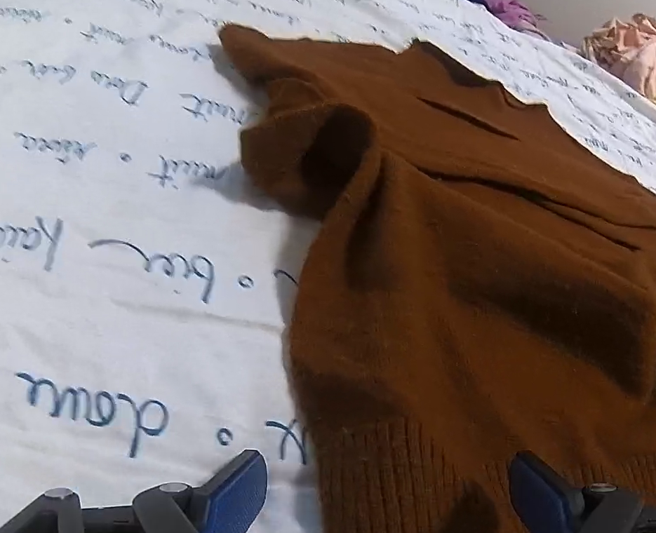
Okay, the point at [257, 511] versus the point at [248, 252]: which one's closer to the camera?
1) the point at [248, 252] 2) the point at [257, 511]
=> 2)
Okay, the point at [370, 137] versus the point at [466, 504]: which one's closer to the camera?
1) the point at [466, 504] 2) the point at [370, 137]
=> 1)
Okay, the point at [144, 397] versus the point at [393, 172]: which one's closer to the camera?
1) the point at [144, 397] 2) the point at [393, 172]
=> 1)
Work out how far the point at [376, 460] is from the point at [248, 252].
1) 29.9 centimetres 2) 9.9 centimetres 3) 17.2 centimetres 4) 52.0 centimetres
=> 2)
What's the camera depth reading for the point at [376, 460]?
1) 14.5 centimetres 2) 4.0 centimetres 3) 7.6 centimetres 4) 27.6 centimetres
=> 1)
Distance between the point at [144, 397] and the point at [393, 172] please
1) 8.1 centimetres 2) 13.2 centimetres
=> 2)
